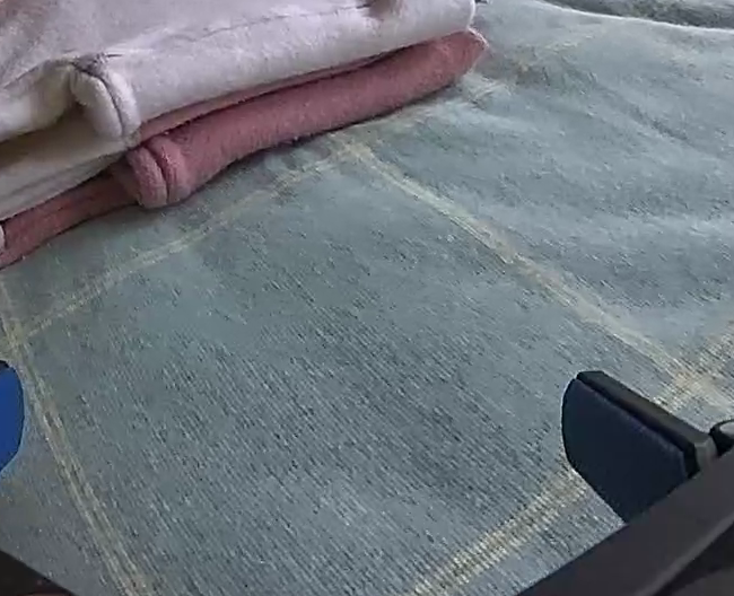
depth at the spot at pixel column 644, row 120: 0.311 meters
the spot at pixel column 9, row 175 depth: 0.286 meters
d(the spot at pixel column 424, row 326, the spot at pixel column 644, row 120): 0.135 meters
viewer distance to the spot at pixel column 216, row 242: 0.290 meters
the spot at pixel column 158, row 80 depth (from camera): 0.283 meters
the spot at pixel column 424, row 326/the spot at pixel column 238, row 12 farther from lens: the spot at pixel column 238, row 12
